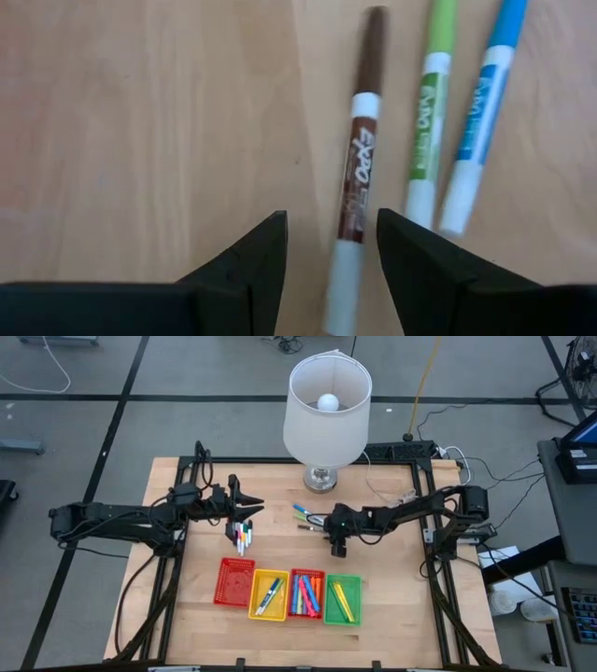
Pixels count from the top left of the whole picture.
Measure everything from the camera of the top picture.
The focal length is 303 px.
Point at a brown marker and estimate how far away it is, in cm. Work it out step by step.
Pixel: (356, 195)
Opposite edges: (344, 170), (370, 173)
Span in the image = √((370 − 344)² + (173 − 170)²) = 26 px
Actual span ≈ 1.0 cm
Depth = focal length × actual span / span in the image = 303 × 1.0 / 26 = 11.7 cm
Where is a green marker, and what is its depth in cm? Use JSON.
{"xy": [428, 140], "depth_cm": 12.3}
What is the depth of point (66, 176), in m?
0.116
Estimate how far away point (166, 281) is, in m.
0.106
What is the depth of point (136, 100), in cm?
12.8
